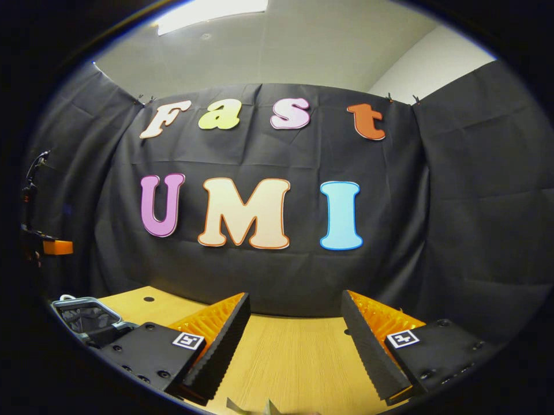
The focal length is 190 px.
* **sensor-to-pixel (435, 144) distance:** 0.62 m
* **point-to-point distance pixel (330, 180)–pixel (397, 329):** 0.68 m
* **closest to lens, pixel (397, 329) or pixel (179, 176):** pixel (397, 329)
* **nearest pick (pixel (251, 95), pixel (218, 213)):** pixel (218, 213)
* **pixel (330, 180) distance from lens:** 0.70 m
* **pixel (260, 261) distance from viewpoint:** 0.65 m
